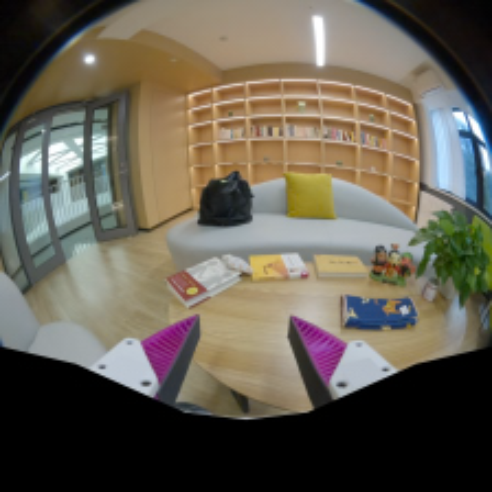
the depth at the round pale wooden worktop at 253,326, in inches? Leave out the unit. 18.3
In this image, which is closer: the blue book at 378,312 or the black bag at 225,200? blue book
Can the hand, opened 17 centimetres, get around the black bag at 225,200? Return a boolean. false
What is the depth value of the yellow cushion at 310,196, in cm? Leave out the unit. 142.1
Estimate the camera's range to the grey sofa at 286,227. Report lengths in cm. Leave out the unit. 127.4
